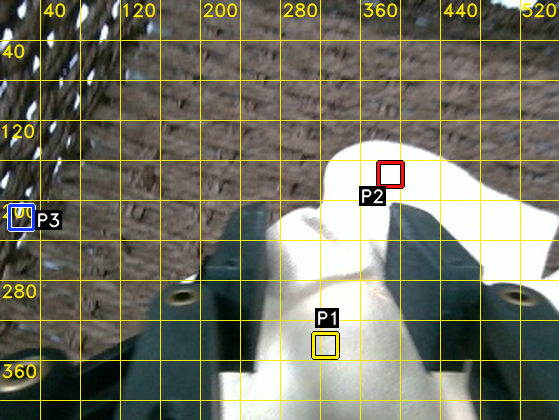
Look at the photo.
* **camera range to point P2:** 11.0 centimetres
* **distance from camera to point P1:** 9.2 centimetres
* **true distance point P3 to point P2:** 12.4 centimetres
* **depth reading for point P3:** 13.3 centimetres
